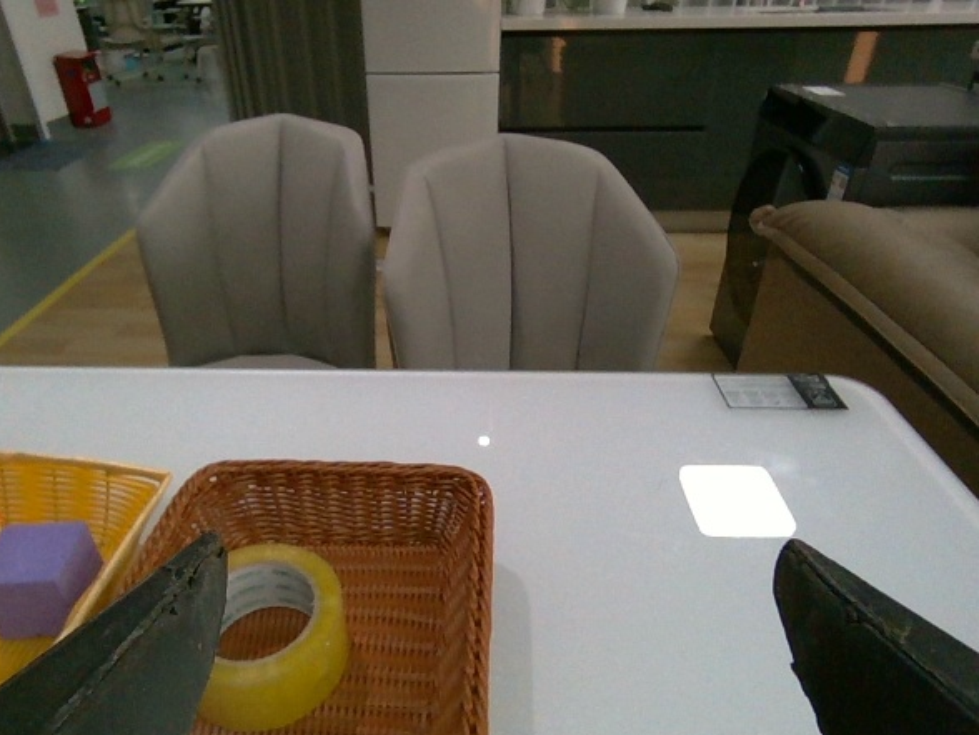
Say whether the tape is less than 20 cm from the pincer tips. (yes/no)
no
